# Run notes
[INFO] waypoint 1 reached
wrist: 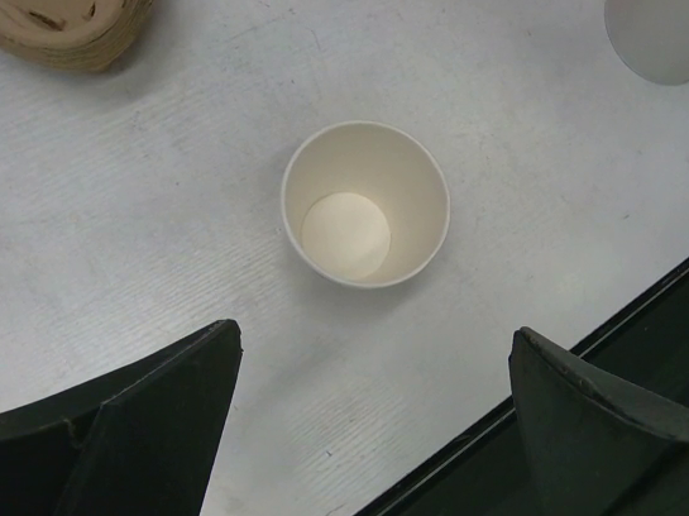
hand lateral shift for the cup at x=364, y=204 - left by 0.015 meters
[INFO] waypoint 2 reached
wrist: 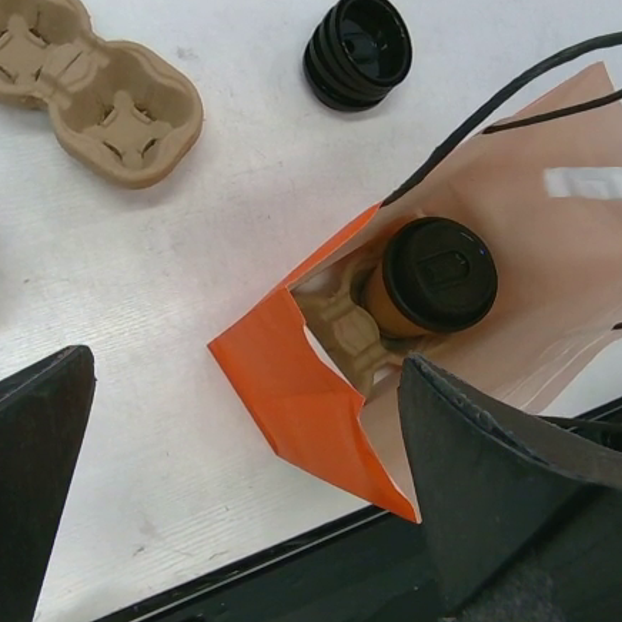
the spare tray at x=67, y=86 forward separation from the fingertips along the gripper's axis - 0.312 meters
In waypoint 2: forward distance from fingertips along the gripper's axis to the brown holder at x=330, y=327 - 0.194 meters
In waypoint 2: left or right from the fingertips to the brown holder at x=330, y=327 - right
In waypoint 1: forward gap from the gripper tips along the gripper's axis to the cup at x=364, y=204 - 0.178 meters
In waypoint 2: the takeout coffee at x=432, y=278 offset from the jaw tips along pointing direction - 0.182 meters
